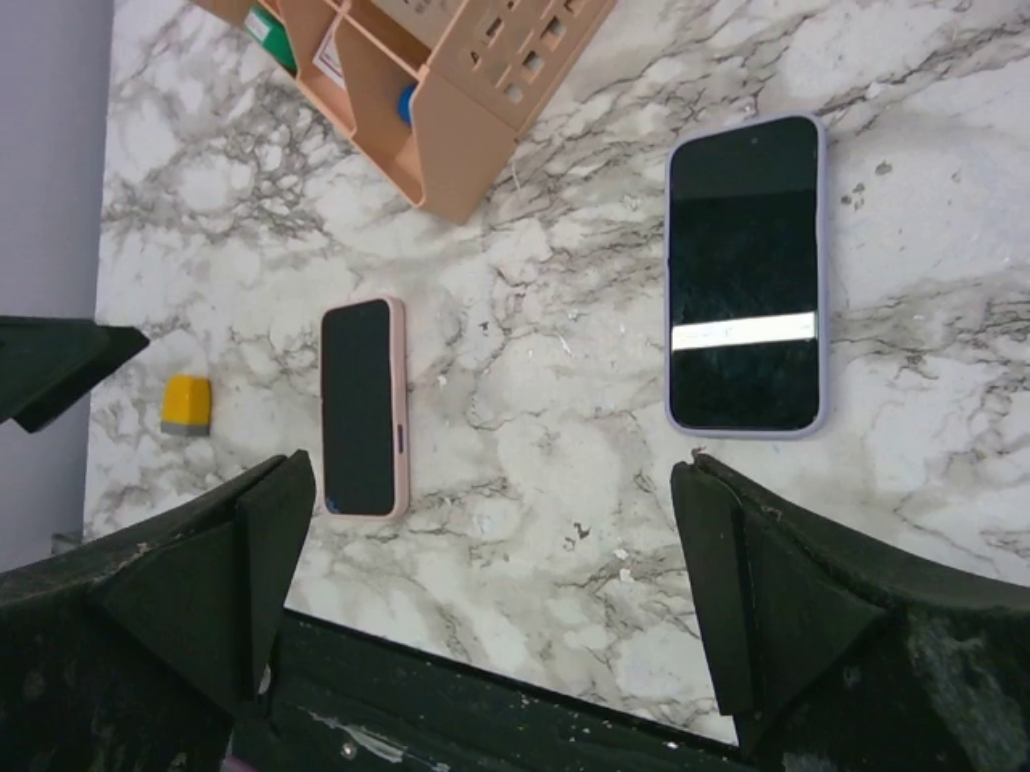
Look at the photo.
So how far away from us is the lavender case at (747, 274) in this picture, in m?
0.30 m.
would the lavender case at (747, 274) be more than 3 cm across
Yes.
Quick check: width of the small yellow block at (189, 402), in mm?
44 mm.
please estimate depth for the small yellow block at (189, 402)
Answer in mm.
530 mm.
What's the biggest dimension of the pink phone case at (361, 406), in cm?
15 cm.
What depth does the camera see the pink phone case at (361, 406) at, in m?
0.43 m.
